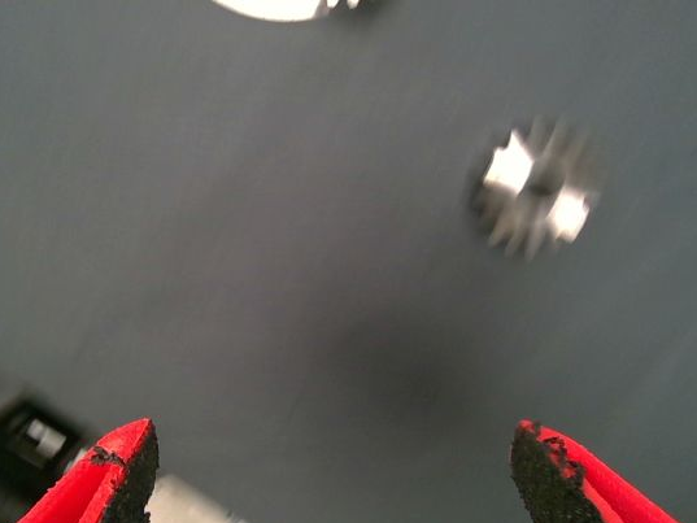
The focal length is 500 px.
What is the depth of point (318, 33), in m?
0.22
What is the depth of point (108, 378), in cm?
28.5
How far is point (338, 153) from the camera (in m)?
0.23
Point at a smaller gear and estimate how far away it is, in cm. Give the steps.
Pixel: (538, 188)
Edge pixels: (488, 165), (587, 215)
Span in pixels = √((587 - 488)² + (215 - 165)²) = 111 px
Real span ≈ 5.5 cm
Distance from the camera = focal length · real span / span in pixels = 500 · 5.5 / 111 = 24.8 cm
